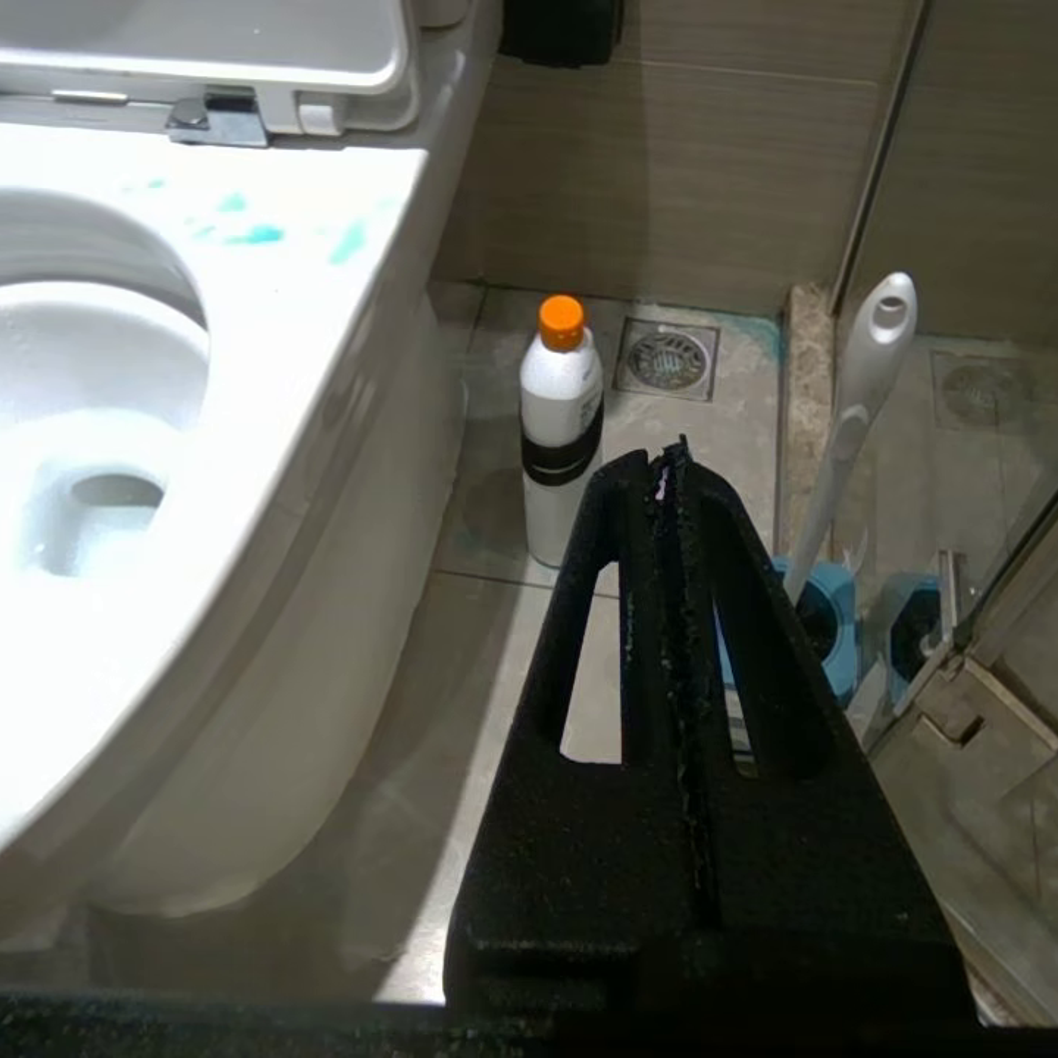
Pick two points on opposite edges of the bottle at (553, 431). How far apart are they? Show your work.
Physical span ≈ 6.1 cm
Opposite edges: (522, 431), (601, 431)
Span in the image = 601 − 522 = 79 px
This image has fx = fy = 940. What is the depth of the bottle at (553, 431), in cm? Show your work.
Depth = focal length × physical span ÷ span in the image = 940 × 6.1 ÷ 79 = 72.6 cm
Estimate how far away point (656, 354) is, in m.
1.014
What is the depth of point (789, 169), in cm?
87.7
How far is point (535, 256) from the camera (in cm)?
102.7
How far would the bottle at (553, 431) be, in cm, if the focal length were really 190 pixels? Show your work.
Depth = focal length × physical span ÷ span in the image = 190 × 6.1 ÷ 79 = 14.7 cm
